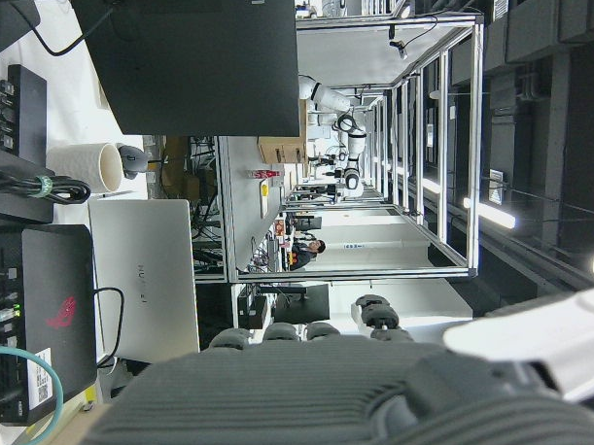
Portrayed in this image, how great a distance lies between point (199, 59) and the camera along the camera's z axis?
0.687 meters

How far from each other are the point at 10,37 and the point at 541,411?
754 millimetres

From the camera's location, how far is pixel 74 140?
0.756m

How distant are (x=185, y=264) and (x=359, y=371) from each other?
0.767m

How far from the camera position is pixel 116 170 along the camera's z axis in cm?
73.1

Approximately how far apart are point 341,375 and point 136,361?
0.900m

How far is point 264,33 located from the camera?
0.649 meters

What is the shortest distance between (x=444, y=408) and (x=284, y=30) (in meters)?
0.648

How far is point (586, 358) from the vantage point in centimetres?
10.0

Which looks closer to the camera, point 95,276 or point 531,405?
point 531,405

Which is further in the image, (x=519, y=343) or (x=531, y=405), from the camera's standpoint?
(x=519, y=343)

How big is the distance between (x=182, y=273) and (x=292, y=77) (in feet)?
1.316

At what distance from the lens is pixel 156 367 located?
100 millimetres

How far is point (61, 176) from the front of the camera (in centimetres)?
65.6

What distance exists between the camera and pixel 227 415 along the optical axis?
0.279 ft

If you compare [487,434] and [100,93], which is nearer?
[487,434]

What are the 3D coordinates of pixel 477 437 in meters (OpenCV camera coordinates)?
(0.027, 0.032, 0.066)

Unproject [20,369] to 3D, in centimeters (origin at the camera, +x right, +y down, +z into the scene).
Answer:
(-36.1, 19.3, 58.2)

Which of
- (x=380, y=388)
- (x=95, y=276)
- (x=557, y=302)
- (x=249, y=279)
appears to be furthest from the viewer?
(x=249, y=279)

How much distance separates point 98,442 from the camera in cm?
8.2

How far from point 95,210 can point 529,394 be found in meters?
0.845

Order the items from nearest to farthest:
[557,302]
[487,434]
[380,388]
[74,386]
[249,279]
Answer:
[487,434] → [380,388] → [557,302] → [74,386] → [249,279]

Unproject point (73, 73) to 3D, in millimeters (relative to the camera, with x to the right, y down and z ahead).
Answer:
(-371, -248, 746)
